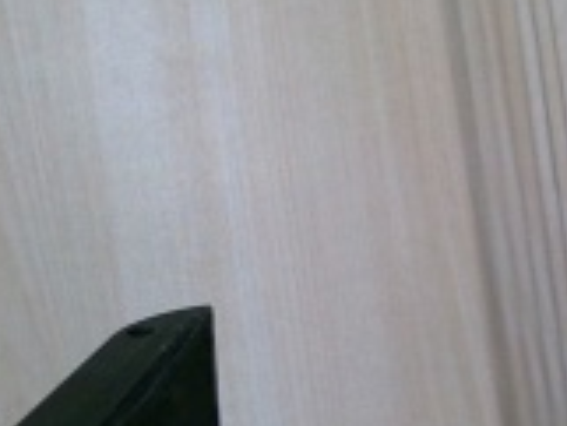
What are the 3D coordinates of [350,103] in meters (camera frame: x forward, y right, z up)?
(0.216, 0.019, 0.030)

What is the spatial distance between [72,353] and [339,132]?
0.098 meters

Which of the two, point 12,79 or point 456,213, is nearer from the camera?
point 456,213

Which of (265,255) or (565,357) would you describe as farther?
(265,255)

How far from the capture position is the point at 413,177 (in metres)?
0.210

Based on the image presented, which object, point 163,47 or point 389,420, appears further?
point 163,47

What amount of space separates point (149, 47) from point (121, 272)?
64 mm

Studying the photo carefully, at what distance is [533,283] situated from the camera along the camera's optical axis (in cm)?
20.0

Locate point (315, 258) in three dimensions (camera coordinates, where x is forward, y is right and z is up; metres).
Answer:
(0.214, 0.009, -0.013)

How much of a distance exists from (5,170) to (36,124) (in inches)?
0.63

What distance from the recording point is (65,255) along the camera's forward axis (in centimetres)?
23.0

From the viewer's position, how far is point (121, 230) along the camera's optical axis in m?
0.227

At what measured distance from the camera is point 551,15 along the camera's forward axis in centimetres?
20.6

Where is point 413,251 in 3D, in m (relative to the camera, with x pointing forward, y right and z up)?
(0.208, 0.036, -0.011)

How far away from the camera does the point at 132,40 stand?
232mm

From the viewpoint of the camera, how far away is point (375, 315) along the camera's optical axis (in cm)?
20.8

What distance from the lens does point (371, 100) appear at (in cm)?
21.5

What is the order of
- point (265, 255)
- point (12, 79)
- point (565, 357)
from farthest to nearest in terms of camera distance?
point (12, 79), point (265, 255), point (565, 357)

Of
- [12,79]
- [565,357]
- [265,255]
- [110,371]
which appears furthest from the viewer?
[12,79]

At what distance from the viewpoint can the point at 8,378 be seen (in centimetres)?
23.0

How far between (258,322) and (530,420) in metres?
0.079

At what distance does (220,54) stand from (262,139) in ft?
0.088

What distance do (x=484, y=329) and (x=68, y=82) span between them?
0.136 m
